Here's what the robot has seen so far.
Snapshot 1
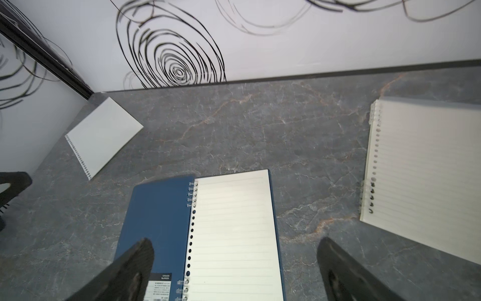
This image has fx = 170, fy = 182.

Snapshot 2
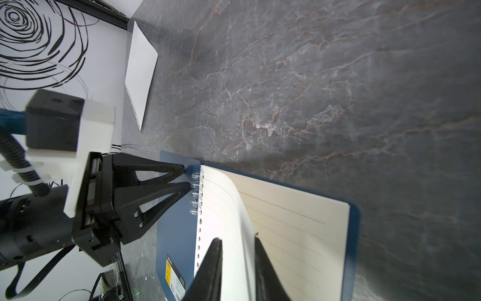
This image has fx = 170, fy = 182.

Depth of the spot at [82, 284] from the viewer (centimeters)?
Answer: Around 66.5 cm.
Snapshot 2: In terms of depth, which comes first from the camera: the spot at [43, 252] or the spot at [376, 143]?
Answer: The spot at [376, 143].
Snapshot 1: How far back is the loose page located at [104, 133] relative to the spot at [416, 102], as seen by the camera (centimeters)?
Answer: Around 20.5 cm.
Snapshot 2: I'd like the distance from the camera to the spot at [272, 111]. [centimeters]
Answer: Around 12.9 cm.
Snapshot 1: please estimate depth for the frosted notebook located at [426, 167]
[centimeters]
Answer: Around 23.9 cm.
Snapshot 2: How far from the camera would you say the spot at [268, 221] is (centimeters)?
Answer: Around 13.0 cm.
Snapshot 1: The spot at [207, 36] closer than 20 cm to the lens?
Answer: No.
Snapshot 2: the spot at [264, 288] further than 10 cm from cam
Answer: No.
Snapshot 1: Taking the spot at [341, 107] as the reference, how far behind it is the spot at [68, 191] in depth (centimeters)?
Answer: Around 9.5 cm.
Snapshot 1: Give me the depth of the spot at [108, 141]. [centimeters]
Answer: Around 46.6 cm.
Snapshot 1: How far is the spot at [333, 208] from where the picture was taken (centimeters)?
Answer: Around 25.0 cm.
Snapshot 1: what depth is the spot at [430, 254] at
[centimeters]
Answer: Around 20.2 cm.
